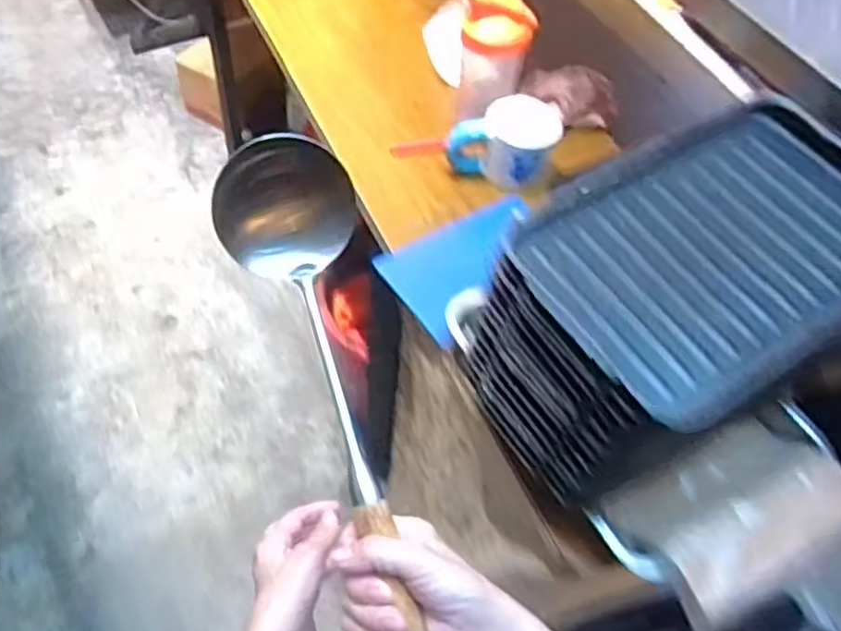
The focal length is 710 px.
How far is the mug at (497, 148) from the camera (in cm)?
92.2
